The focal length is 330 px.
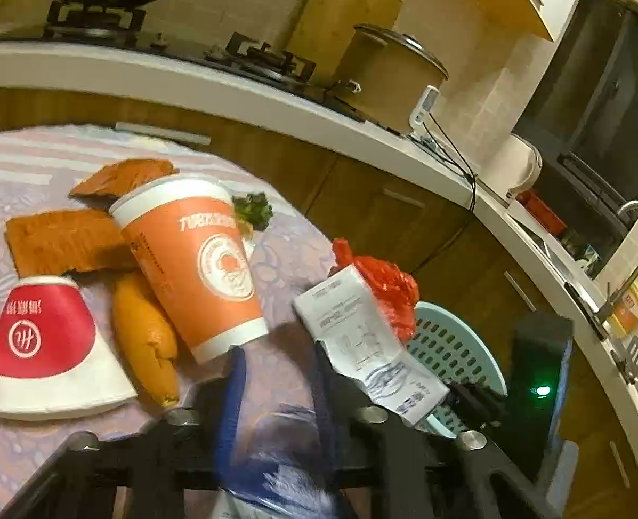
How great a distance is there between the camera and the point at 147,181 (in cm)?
26.4

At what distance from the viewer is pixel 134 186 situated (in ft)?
0.820

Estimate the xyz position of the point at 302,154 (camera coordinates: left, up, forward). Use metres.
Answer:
(0.025, 0.176, 0.529)

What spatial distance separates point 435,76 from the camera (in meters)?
0.672

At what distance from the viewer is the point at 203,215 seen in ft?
0.647

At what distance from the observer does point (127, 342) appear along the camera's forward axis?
164 mm

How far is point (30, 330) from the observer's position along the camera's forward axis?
0.118 metres

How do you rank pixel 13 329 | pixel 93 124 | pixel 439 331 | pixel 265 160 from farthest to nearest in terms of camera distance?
pixel 439 331
pixel 265 160
pixel 93 124
pixel 13 329

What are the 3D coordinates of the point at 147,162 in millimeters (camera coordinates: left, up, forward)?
(167, 99, 283)

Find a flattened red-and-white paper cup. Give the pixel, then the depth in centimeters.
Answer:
(45, 346), 12.1 centimeters

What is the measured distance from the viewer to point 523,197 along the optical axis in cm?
116.2

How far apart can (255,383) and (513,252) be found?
0.706 meters

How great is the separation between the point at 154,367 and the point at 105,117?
0.374 metres

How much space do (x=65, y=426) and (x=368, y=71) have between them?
2.651 feet

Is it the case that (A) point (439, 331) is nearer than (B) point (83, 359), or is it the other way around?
(B) point (83, 359)

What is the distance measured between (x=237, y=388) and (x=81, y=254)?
0.181m

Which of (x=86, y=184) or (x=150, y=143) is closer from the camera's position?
(x=86, y=184)

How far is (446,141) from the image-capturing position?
1.232 m

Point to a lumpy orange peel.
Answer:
[144, 341]
